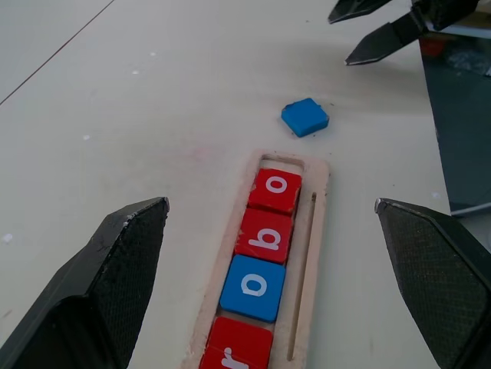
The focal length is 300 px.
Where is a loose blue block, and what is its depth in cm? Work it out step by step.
Position in the image: (304, 118)
Edge pixels: (286, 124), (323, 110)
Apparent span = sqrt((323 - 286)**2 + (124 - 110)**2) = 40 px
Actual span ~ 3.4 cm
Depth = focal length * actual span / apparent span = 300 * 3.4 / 40 = 25.5 cm
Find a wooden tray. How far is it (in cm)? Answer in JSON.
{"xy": [308, 254], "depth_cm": 18.3}
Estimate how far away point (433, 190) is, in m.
0.218
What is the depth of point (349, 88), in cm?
28.5
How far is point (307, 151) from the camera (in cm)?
23.9
